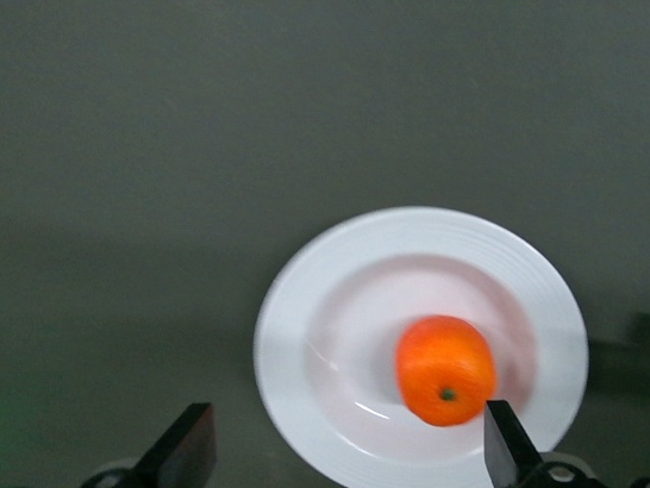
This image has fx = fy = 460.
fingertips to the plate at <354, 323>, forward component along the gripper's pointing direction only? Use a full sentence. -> The gripper's remaining advance to be level with the plate at <354, 323> is 0.157 m.
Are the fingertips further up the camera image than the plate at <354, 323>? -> No.
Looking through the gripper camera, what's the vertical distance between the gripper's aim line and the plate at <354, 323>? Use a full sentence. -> In the tool frame, the up-or-down offset from the tool line to the plate at <354, 323> is 0.003 m up.
